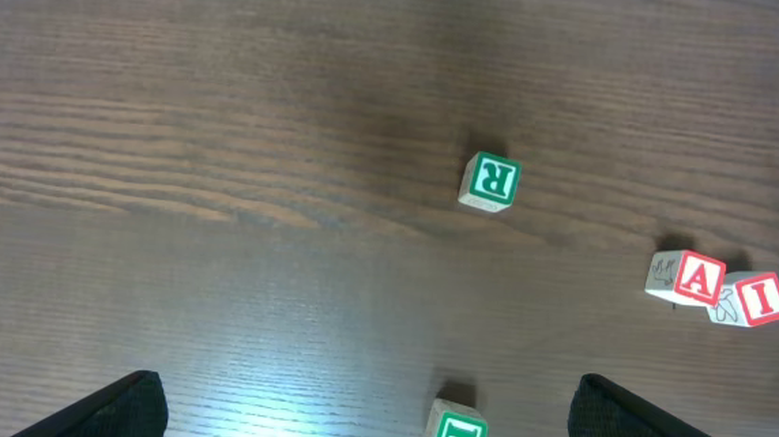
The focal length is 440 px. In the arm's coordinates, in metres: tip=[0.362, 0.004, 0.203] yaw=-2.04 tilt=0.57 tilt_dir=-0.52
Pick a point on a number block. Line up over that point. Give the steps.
Number block: pixel (752, 304)
Where the gripper would land: (350, 322)
Error right in the image: about 0.259 m
Error up in the image: about 0.016 m
Image right, in the arm's axes = (cos(yaw), sin(yaw)) = (cos(-2.04), sin(-2.04)) = (-0.452, -0.892)
Image up, in the arm's axes = (-sin(yaw), cos(yaw)) = (0.892, -0.452)
Move = error right * image right + error up * image up = 0.259 * (-0.452, -0.892) + 0.016 * (0.892, -0.452) = (-0.103, -0.238) m
Target = tip + move = (0.362, 0.004) + (-0.103, -0.238) = (0.259, -0.234) m
Length of the move = sqrt((-0.103)^2 + (-0.238)^2) = 0.259 m
Lined up already (within 0.02 m)? 0.259 >= 0.02, so no
